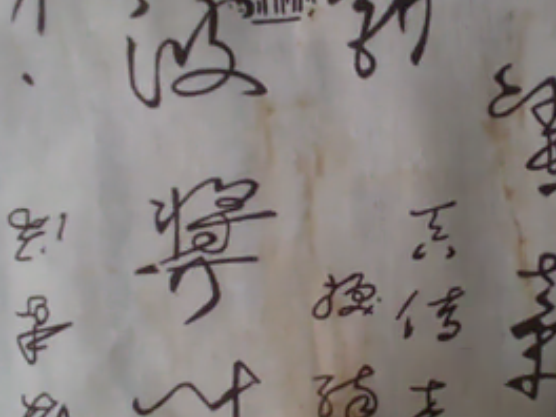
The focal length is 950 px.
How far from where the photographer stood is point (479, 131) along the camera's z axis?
0.886 feet

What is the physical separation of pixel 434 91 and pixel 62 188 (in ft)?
0.38

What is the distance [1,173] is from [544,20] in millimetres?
167

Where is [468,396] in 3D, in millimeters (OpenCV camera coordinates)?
(57, 57, 281)

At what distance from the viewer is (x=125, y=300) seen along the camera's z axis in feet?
0.98

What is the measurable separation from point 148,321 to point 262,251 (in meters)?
0.04

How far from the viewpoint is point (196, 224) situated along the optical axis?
29.3 centimetres

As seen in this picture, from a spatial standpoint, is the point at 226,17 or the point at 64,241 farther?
the point at 64,241

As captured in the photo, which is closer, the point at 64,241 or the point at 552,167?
the point at 552,167

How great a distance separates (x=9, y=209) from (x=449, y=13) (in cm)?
14.5

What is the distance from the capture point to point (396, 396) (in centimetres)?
28.6

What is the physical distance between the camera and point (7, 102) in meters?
0.30

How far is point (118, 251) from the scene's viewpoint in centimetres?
29.9

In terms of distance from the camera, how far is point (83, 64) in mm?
291

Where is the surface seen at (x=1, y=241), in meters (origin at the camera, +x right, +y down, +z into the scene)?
(-0.083, 0.010, 0.306)

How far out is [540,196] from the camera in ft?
0.88

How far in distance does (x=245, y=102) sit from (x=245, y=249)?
44 millimetres

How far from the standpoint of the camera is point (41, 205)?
0.990 ft

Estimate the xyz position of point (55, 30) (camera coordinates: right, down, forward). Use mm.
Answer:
(-63, -51, 291)

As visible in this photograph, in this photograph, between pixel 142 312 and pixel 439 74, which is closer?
pixel 439 74

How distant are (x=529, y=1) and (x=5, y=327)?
0.614 feet
